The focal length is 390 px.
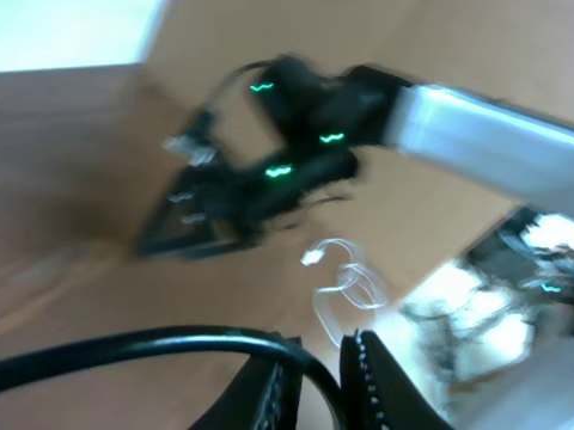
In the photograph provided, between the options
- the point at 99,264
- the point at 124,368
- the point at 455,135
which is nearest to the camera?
the point at 455,135

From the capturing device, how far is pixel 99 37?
75.2 centimetres

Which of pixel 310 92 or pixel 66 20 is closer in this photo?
pixel 310 92

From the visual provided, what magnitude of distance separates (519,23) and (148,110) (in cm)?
69.8

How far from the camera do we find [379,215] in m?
0.85

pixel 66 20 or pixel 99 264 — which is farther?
pixel 66 20

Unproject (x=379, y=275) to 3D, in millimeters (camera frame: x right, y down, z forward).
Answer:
(213, 138, 874)

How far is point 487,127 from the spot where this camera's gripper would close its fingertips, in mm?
245

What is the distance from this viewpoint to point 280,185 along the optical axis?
0.36m

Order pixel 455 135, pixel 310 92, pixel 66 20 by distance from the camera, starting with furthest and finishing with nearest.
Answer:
pixel 66 20 > pixel 310 92 > pixel 455 135

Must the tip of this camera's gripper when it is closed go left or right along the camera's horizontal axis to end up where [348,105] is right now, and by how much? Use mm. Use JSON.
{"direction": "right", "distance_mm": 42}

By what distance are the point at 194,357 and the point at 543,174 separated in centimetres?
41.9

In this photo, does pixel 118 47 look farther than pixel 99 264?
Yes

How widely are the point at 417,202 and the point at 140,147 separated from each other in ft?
1.80

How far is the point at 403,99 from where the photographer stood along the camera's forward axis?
29.8 cm

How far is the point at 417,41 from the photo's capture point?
0.68 m

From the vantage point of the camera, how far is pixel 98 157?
627 mm

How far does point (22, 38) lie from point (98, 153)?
0.20m

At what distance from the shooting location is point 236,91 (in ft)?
2.77

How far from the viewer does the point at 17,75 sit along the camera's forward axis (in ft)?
2.13

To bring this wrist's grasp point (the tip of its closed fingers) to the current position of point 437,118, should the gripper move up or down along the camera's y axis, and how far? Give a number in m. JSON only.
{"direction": "up", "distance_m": 0.108}

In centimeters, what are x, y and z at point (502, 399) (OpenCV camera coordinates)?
(16.9, 14.5, 28.9)

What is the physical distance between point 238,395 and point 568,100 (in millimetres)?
794

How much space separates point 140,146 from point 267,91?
1.332 feet

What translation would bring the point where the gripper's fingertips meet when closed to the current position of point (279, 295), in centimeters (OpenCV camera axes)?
(-1.9, 9.8, 54.6)

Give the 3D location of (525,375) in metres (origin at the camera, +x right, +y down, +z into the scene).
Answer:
(0.181, 0.122, 0.278)

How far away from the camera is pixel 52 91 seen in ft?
2.20
